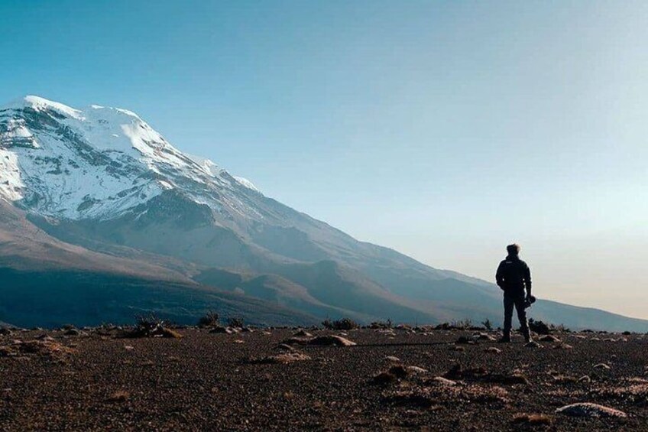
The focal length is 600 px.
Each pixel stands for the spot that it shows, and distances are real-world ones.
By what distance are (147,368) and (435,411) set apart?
7763 millimetres

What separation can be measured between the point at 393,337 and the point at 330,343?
455cm

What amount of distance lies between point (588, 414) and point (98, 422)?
7476mm

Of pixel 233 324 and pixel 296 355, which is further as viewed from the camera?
pixel 233 324

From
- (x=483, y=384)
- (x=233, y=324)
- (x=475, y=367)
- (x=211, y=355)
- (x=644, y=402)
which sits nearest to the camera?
(x=644, y=402)

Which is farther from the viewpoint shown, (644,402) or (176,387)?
(176,387)

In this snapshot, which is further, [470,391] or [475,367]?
[475,367]

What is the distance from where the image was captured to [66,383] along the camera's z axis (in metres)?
12.4

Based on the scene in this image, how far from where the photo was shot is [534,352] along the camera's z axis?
1789cm

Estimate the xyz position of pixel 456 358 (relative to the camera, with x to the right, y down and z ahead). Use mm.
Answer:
(3638, 3900, 16344)

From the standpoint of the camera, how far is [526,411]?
9469 millimetres

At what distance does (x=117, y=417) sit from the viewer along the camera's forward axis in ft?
30.9

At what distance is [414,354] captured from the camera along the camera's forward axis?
57.1ft

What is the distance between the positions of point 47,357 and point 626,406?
1403cm

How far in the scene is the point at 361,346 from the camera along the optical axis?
1984cm

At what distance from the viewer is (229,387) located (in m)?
12.0

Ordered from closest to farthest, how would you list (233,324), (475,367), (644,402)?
(644,402), (475,367), (233,324)

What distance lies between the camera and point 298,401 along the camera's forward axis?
34.8ft

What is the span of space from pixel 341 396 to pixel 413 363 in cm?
474

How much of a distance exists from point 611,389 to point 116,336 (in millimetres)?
18985

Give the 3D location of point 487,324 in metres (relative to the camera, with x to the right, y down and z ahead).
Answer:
(9.89, 6.55, 35.94)

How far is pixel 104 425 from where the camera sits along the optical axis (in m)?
8.96

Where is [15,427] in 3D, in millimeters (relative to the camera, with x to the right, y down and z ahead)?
(-4606, 3151, 8898)
